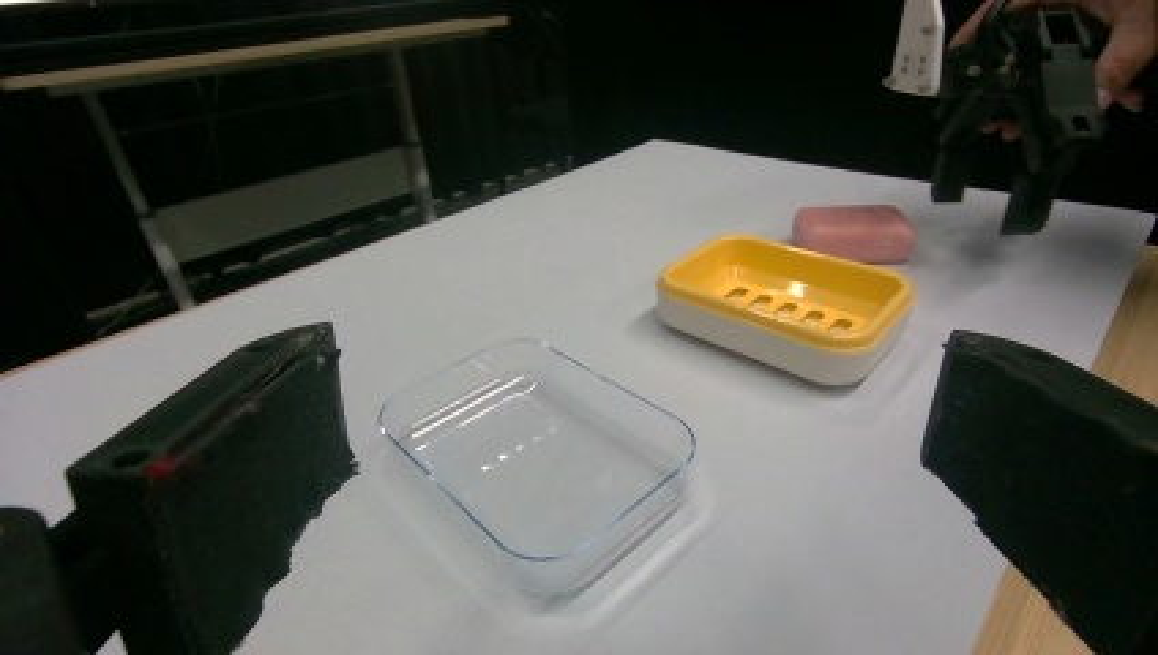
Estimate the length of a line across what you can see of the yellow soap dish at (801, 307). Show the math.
Actual size ≈ 12.9 cm
Opposite edges: (663, 278), (896, 337)
Size in the image = √((896 − 663)² + (337 − 278)²) = 240 px
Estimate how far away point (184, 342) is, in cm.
40.8
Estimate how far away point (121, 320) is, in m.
1.681
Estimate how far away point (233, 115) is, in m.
1.707
